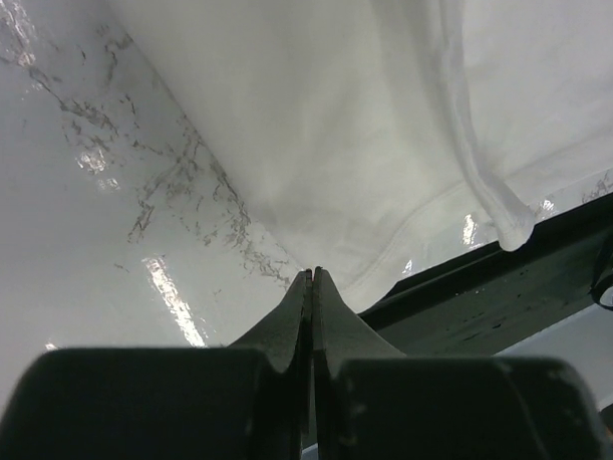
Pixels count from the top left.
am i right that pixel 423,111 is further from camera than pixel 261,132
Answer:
Yes
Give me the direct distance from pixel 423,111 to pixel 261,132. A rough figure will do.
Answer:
Around 7 centimeters
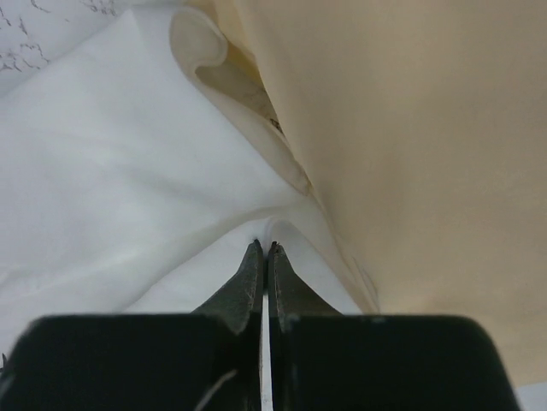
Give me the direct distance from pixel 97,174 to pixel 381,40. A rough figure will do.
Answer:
Around 18 centimeters
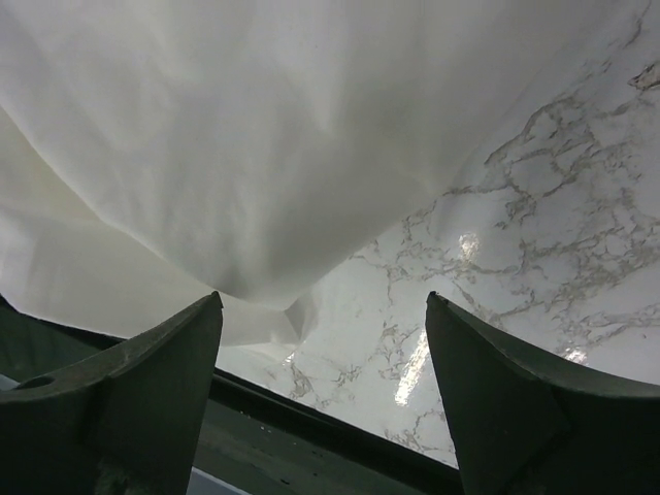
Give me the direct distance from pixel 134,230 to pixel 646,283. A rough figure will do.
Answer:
Around 18 centimeters
